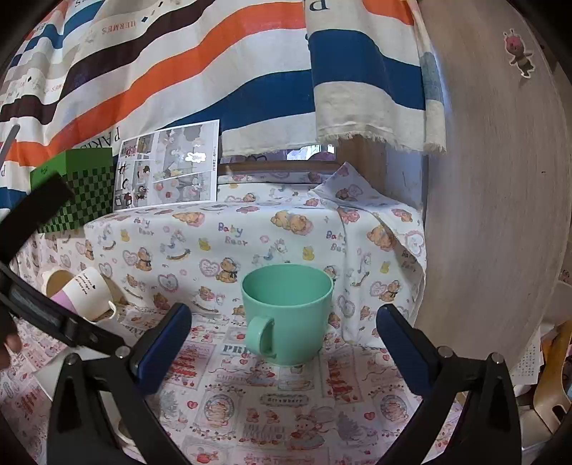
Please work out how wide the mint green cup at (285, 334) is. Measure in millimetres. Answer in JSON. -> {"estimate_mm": 78}
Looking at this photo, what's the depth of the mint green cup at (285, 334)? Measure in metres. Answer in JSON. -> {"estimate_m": 0.181}
